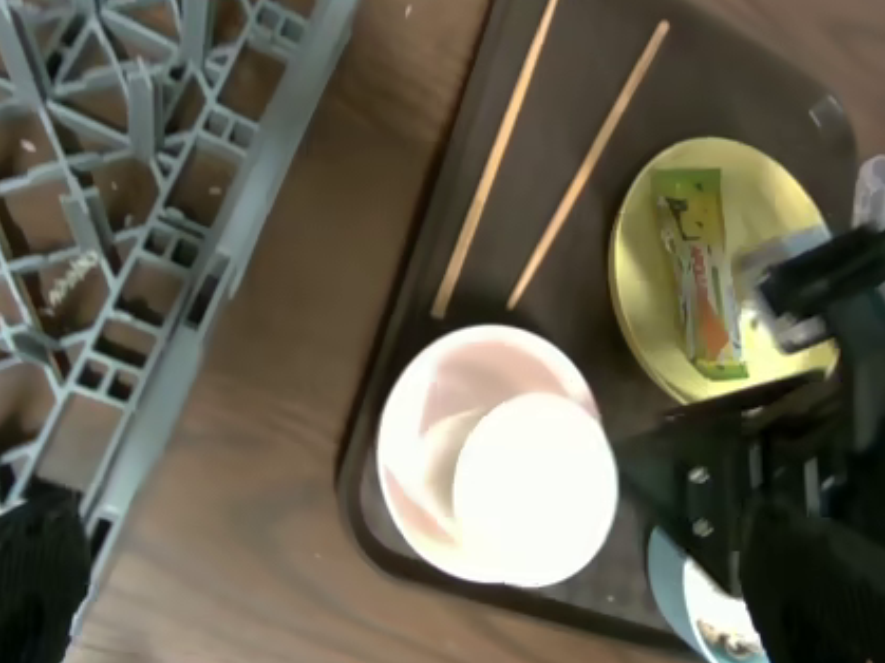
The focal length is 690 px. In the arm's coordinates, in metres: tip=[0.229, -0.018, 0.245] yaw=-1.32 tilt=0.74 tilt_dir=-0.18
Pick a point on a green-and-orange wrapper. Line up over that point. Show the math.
Green-and-orange wrapper: at (704, 275)
Where the gripper would land: (214, 458)
Offset right in the picture ≈ 0.285 m
Offset up in the picture ≈ 0.112 m
Picture right, in the arm's axes = (cos(yaw), sin(yaw)) = (cos(-1.32), sin(-1.32)) = (0.248, -0.969)
Picture up, in the arm's axes = (-sin(yaw), cos(yaw)) = (0.969, 0.248)
Move = offset right × picture right + offset up × picture up = 0.285 × (0.248, -0.969) + 0.112 × (0.969, 0.248) = (0.179, -0.248) m
Target = tip + move = (0.229, -0.018) + (0.179, -0.248) = (0.408, -0.266) m
Distance to move = √(0.179² + (-0.248)²) = 0.306 m
Lined up already (within 0.02 m)? 0.306 ≥ 0.02, so no
